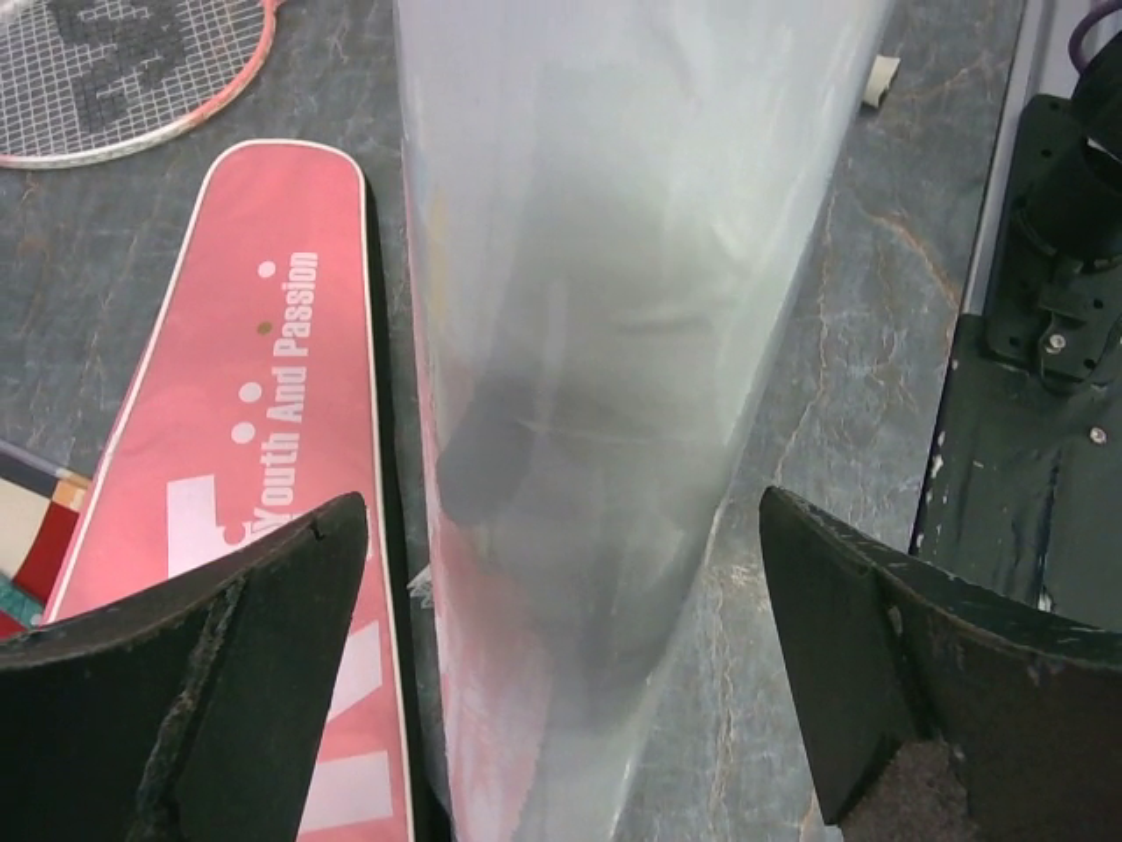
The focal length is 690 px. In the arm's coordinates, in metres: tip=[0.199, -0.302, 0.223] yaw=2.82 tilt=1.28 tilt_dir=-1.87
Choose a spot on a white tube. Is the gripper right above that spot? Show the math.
White tube: pixel (621, 162)
Spot straight below the gripper: (596, 626)
Offset right in the picture ≈ 0.014 m
Offset up in the picture ≈ 0.022 m
Picture right, in the arm's axes = (cos(yaw), sin(yaw)) = (cos(2.82), sin(2.82)) = (-0.949, 0.316)
Picture up, in the arm's axes = (-sin(yaw), cos(yaw)) = (-0.316, -0.949)
Move = offset right × picture right + offset up × picture up = 0.014 × (-0.949, 0.316) + 0.022 × (-0.316, -0.949) = (-0.020, -0.016) m
Goal = tip + move = (0.199, -0.302) + (-0.020, -0.016) = (0.179, -0.318) m
Distance to move = √((-0.020)² + (-0.016)²) = 0.026 m
Lined up (within 0.02 m)? 0.026 ≥ 0.02, so no
